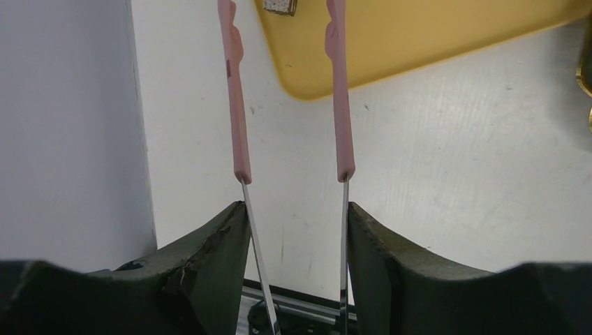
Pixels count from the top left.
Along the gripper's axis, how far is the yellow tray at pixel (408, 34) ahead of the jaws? The remaining forward travel before the fingers are even with the yellow tray at pixel (408, 34) is 21 cm.
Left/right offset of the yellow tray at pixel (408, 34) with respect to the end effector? Compared with the fingertips, the yellow tray at pixel (408, 34) sits off to the side by 11 cm right.
